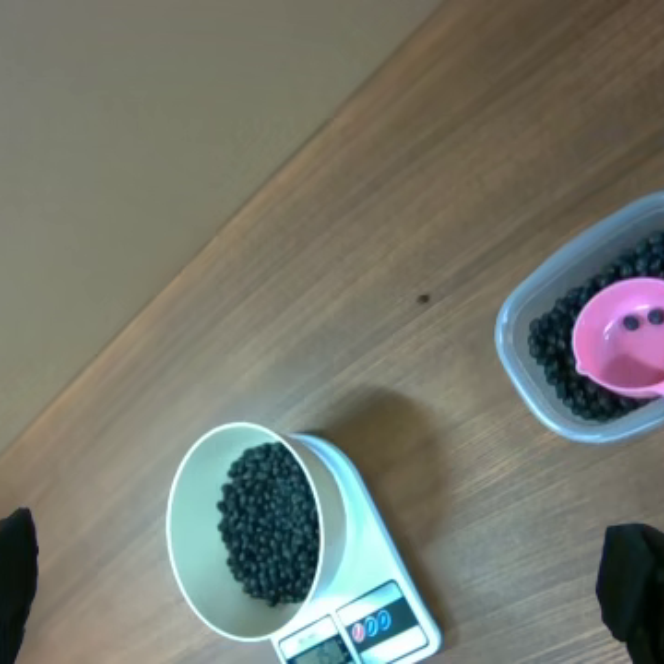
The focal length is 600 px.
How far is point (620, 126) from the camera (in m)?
0.45
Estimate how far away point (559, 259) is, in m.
0.39
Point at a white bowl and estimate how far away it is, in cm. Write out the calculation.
Pixel: (237, 615)
Edge pixels: (183, 461), (315, 593)
Apparent size = sqrt((315 - 183)^2 + (593 - 461)^2) = 187 px
True size: about 15.7 cm
Distance = focal length * true size / apparent size = 600 * 15.7 / 187 = 50.4 cm
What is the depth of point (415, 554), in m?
0.49
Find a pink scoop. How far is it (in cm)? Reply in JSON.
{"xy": [639, 356], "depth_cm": 38.5}
